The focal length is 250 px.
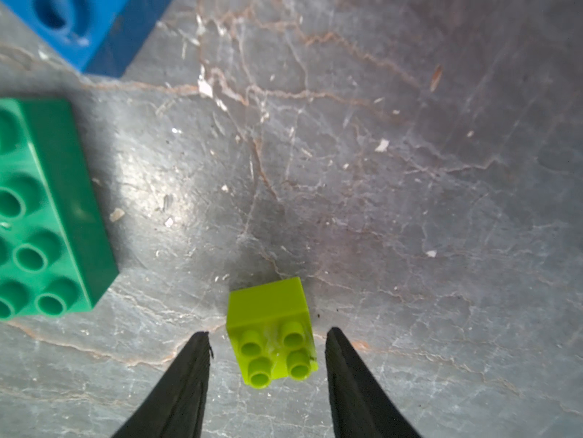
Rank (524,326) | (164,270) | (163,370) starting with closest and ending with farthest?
(164,270) → (163,370) → (524,326)

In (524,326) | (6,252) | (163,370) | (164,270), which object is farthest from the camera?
(524,326)

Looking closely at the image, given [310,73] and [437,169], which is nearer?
[310,73]

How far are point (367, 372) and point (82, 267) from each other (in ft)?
0.312

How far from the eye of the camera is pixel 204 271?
101mm

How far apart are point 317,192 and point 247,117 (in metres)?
0.036

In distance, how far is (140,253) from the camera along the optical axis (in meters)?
0.093

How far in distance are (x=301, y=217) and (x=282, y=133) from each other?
0.031 meters

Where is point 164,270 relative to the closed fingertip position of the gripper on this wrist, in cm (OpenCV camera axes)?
(-4.3, -2.8, 0.2)

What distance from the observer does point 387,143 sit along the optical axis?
0.304 feet

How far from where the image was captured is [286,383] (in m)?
0.135

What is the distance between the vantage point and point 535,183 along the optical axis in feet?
0.359

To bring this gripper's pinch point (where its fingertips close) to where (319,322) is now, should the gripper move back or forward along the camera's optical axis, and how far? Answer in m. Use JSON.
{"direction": "forward", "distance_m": 0.026}

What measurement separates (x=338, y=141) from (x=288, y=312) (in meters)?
0.060

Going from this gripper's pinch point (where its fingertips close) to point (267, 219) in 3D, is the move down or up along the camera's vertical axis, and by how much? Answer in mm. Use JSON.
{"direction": "up", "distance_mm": 48}

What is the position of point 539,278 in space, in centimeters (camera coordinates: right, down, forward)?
(11.7, 2.6, 13.1)

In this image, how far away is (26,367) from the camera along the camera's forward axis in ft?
0.348

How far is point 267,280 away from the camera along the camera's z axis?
0.353 ft

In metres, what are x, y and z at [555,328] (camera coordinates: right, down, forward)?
(0.139, 0.054, 0.148)

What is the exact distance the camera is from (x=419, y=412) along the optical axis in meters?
0.162

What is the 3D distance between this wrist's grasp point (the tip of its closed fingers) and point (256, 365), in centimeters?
0.8

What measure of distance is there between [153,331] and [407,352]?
0.425 feet

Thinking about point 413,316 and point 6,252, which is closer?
point 6,252

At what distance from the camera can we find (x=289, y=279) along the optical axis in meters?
0.105

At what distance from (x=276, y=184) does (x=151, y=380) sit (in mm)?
115

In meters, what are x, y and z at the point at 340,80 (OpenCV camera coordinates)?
(0.016, -0.042, 0.082)

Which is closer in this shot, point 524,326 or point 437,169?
point 437,169
